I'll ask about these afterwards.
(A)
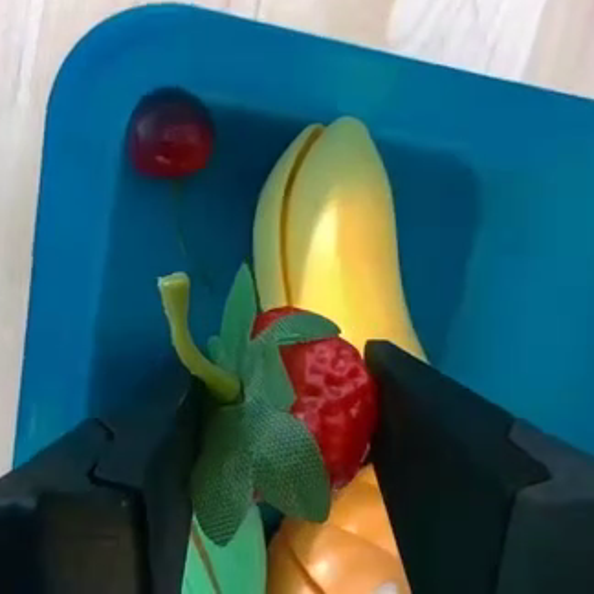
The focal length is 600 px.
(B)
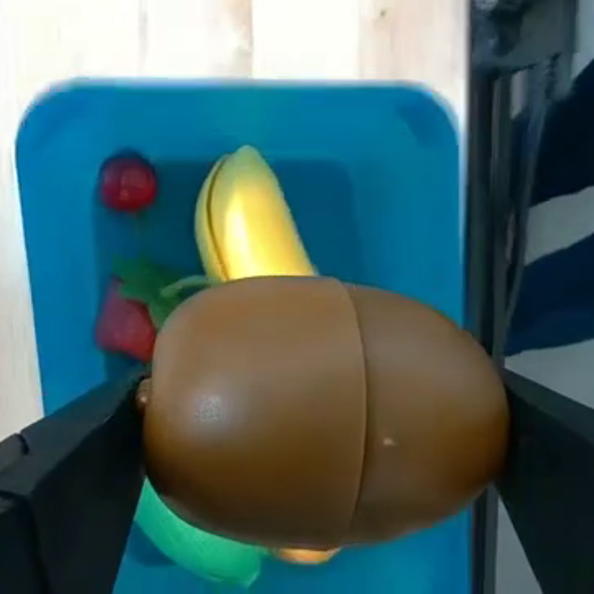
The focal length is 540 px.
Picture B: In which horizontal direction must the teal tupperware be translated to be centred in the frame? right
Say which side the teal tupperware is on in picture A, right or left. right
